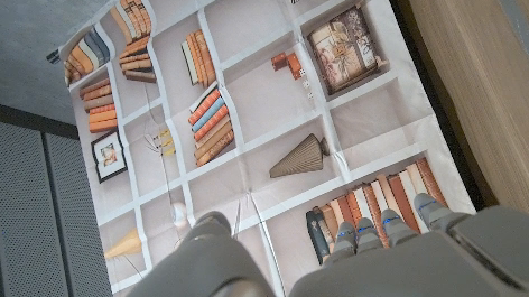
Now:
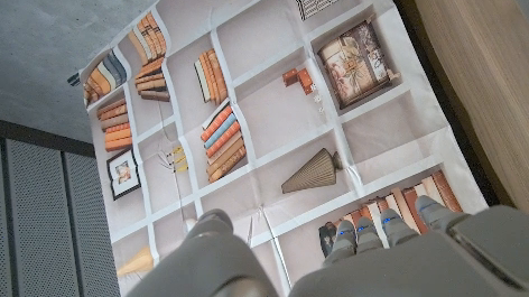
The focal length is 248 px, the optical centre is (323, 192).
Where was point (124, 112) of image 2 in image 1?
[109, 93]
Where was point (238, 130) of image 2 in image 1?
[226, 114]
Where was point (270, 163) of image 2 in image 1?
[258, 147]
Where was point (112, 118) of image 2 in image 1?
[96, 98]
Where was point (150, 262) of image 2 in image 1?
[138, 245]
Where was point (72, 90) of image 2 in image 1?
[51, 67]
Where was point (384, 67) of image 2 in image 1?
[373, 54]
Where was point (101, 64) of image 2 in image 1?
[82, 41]
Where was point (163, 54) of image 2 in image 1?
[148, 33]
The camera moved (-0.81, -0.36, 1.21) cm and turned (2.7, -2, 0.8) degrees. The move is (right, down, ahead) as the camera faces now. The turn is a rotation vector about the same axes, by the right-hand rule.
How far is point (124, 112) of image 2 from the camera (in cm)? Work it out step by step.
Same point in image 1: (109, 93)
Lens distortion: small, but non-square pixels can throw off triangulation
Depth: about 67.5 cm
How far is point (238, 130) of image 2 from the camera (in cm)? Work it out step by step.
Same point in image 1: (226, 114)
Lens distortion: small, but non-square pixels can throw off triangulation
Depth: about 58.0 cm
